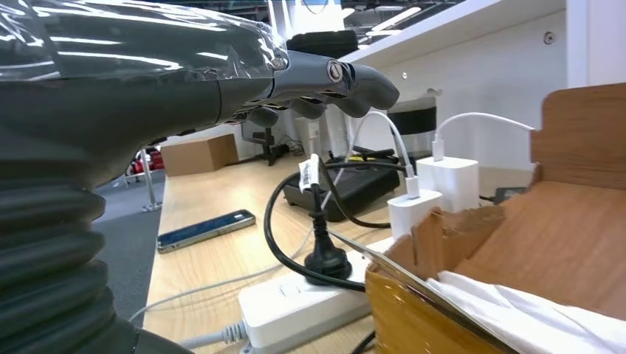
Measured from the camera, the point at (x=341, y=149) is 89.5 centimeters away.
